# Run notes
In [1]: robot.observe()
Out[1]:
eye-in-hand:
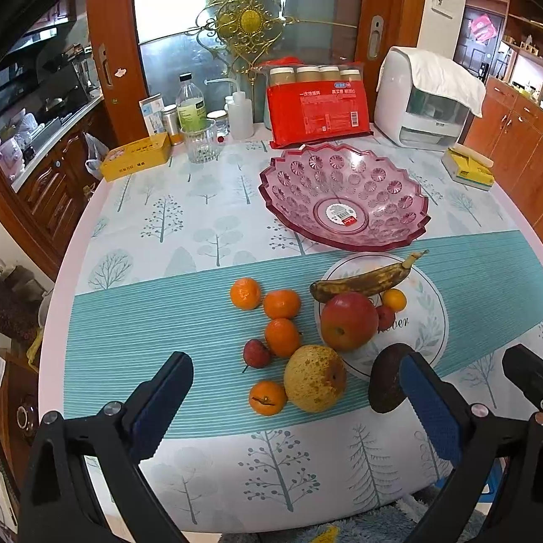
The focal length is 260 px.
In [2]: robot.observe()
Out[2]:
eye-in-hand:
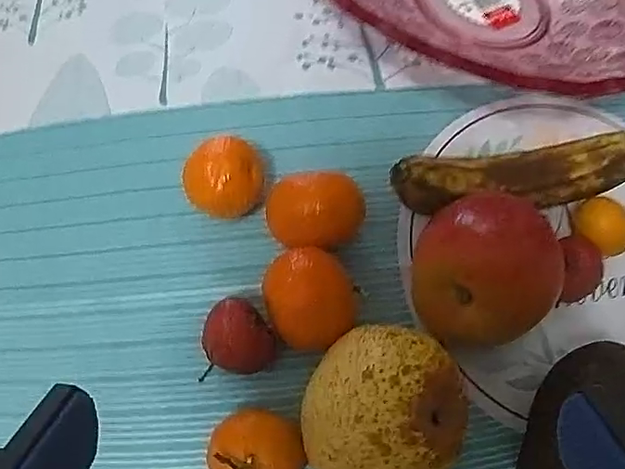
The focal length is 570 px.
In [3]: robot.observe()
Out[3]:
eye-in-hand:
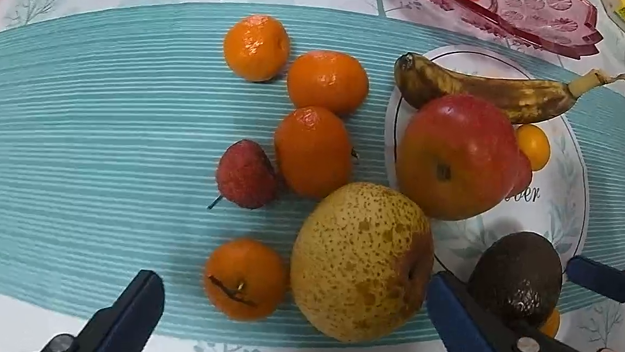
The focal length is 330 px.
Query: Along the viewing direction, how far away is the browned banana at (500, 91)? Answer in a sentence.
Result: It's about 7.0 inches away.
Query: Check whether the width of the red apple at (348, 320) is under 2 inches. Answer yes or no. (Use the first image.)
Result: no
